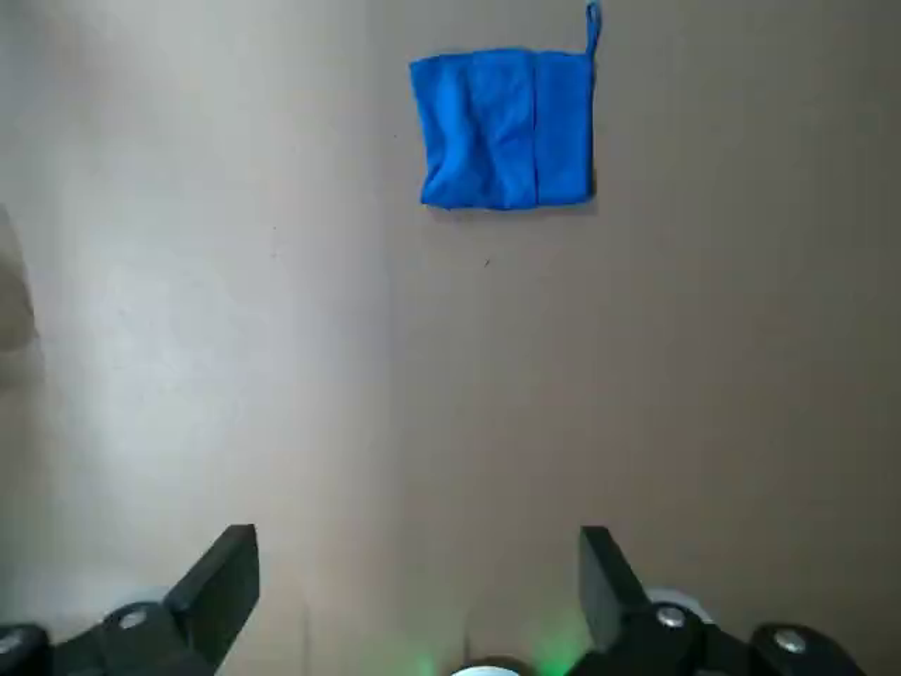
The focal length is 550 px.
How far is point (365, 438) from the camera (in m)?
0.623
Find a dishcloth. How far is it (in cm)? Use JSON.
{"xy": [504, 130], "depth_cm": 53.4}
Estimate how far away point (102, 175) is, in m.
0.560
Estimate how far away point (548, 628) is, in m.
0.679
